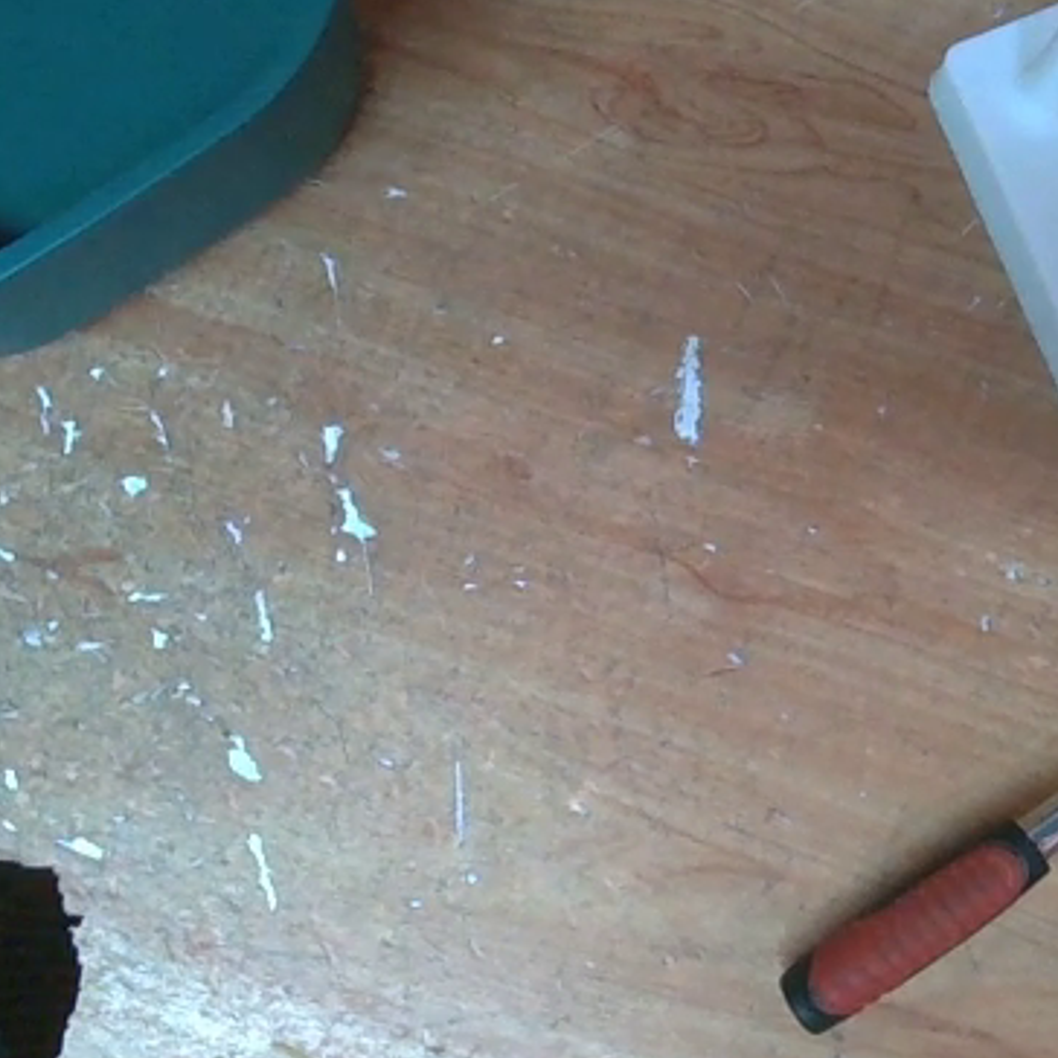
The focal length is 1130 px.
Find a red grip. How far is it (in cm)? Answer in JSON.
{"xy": [879, 949], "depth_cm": 25.3}
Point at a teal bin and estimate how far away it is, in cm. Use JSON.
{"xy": [97, 33], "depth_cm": 29.1}
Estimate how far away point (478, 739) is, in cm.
27.8
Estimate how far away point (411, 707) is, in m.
0.279
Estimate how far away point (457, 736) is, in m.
0.278
